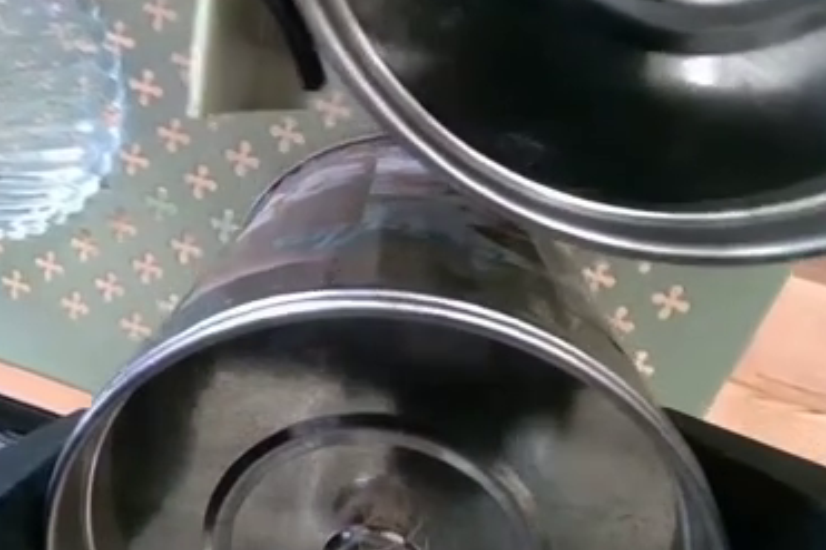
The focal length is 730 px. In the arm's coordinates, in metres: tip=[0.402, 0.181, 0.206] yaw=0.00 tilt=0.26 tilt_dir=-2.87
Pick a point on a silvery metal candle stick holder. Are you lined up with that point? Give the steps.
Silvery metal candle stick holder: at (386, 499)
Going straight down, the gripper lands at: (389, 432)
Gap right in the picture ~ 0.003 m
Gap up in the picture ~ 0.009 m (as if seen from straight overhead; perspective puts the point's pixel below the landing spot)
Picture right, in the arm's axes = (cos(yaw), sin(yaw)) = (cos(0.00), sin(0.00)) = (1.000, 0.000)
Picture up, in the arm's axes = (-sin(yaw), cos(yaw)) = (0.000, 1.000)
Move = gap right * picture right + gap up * picture up = 0.003 * (1.000, 0.000) + 0.009 * (0.000, 1.000) = (0.003, 0.009) m
New position = tip + move = (0.402, 0.181) + (0.003, 0.009) = (0.405, 0.190) m
Length of the move = sqrt(0.003**2 + 0.009**2) = 0.009 m
Lined up (within 0.02 m)? 0.009 < 0.02, so yes
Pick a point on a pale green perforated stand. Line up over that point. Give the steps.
Pale green perforated stand: at (105, 254)
Going straight down, the gripper lands at: (389, 432)
Gap right in the picture ~ -0.078 m
Gap up in the picture ~ 0.002 m
Picture right, in the arm's axes = (cos(yaw), sin(yaw)) = (cos(0.00), sin(0.00)) = (1.000, 0.000)
Picture up, in the arm's axes = (-sin(yaw), cos(yaw)) = (0.000, 1.000)
Move = gap right * picture right + gap up * picture up = -0.078 * (1.000, 0.000) + 0.002 * (0.000, 1.000) = (-0.078, 0.002) m
New position = tip + move = (0.402, 0.181) + (-0.078, 0.002) = (0.324, 0.183) m
Length of the move = sqrt((-0.078)**2 + 0.002**2) = 0.078 m
Lined up to begin with (within 0.02 m)? 0.078 >= 0.02, so no
